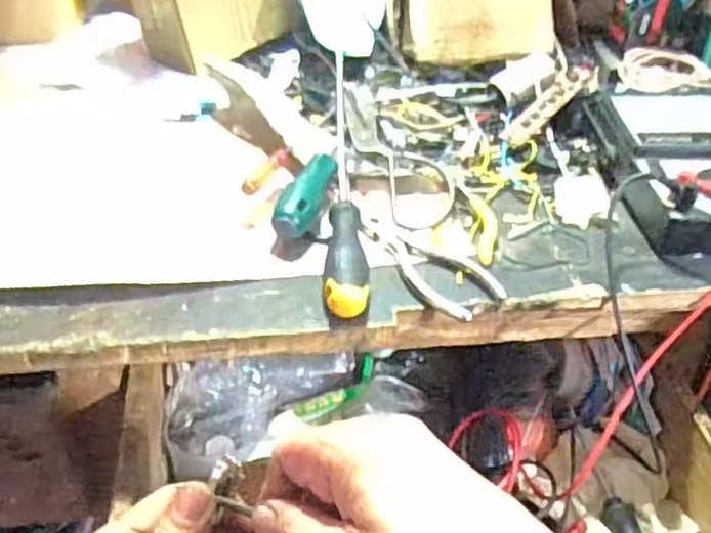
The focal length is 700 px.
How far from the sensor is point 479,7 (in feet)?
2.207

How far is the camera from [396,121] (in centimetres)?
61.8

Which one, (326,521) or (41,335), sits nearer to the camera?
(326,521)

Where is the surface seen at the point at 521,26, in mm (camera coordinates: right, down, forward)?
(161, -233, 673)

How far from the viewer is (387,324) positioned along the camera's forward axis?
42.2 cm

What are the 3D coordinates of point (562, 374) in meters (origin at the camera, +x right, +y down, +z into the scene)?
(0.169, 0.088, 0.566)

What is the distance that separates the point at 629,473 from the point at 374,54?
0.463 m

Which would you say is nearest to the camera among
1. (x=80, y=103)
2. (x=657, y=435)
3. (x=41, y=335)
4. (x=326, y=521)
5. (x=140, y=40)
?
(x=326, y=521)

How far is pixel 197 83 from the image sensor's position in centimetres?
67.7

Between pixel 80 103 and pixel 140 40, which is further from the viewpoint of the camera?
pixel 140 40

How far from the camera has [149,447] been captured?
1.556ft

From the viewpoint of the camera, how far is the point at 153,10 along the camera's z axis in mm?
682

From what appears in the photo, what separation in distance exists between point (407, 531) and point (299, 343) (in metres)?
0.182

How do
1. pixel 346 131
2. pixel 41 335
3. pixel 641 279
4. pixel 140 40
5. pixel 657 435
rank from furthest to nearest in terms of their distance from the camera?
pixel 140 40
pixel 346 131
pixel 657 435
pixel 641 279
pixel 41 335

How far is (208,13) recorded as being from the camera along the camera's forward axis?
0.676 meters

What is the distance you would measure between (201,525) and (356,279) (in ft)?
0.558

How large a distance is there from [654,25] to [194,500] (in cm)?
60.9

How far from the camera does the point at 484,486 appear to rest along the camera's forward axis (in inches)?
11.24

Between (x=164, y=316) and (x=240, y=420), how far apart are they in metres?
0.137

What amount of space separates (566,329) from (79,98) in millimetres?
491

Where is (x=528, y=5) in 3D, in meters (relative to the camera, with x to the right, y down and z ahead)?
(0.167, -0.252, 0.672)

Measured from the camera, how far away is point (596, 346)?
54.7cm

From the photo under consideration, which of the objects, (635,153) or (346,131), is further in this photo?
(346,131)
